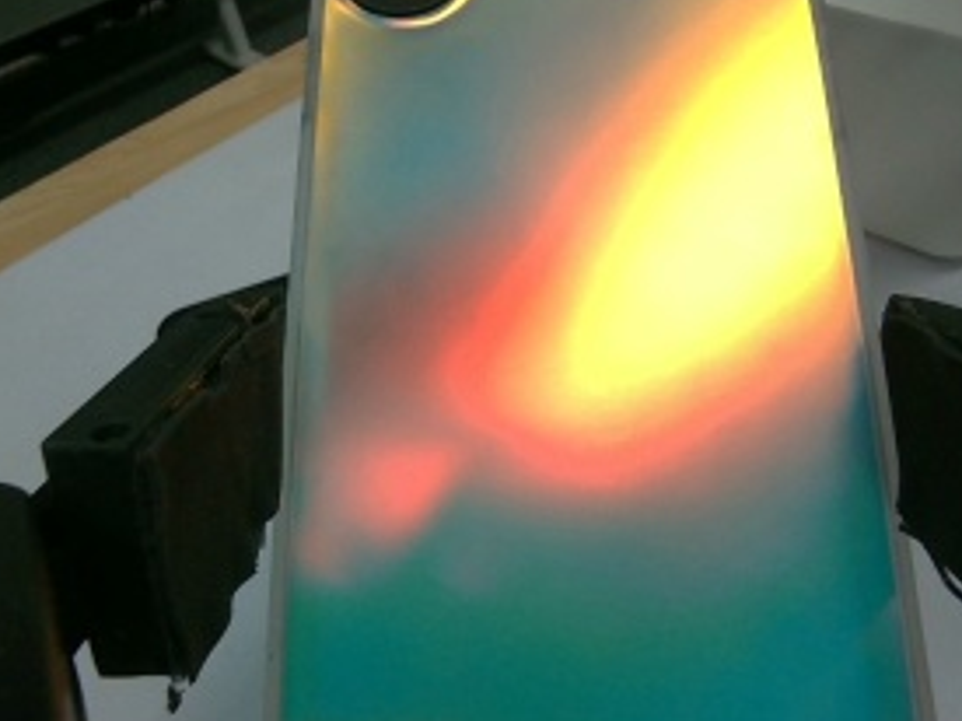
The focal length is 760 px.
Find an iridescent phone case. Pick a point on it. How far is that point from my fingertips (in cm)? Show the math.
Where the fingertips would meet: pixel (578, 326), depth: about 11.2 cm
Iridescent phone case: pixel (585, 540), depth: about 7.9 cm
Forward = object depth - fingertip depth = 7.9 - 11.2 = -3.3 cm
Right of the fingertips: about -0.2 cm
Down from the fingertips: about 2.2 cm
Straight-line distance = sqrt(forward^2 + right^2 + down^2) = sqrt((-3.3)^2 + (-0.2)^2 + 2.2^2) = 4.0 cm
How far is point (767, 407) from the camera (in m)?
0.083
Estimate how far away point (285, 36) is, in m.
1.947
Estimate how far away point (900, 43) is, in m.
0.254
